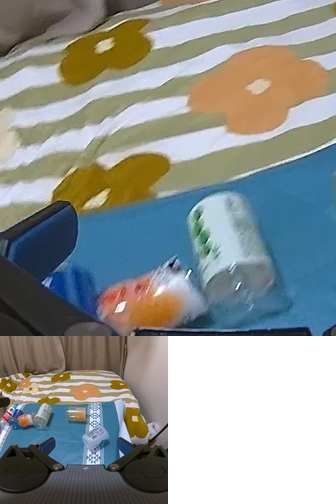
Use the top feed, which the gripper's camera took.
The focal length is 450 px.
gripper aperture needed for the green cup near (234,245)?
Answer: 6 cm
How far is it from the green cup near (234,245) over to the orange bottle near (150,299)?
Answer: 8 cm
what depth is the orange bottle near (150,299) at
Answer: 34 cm
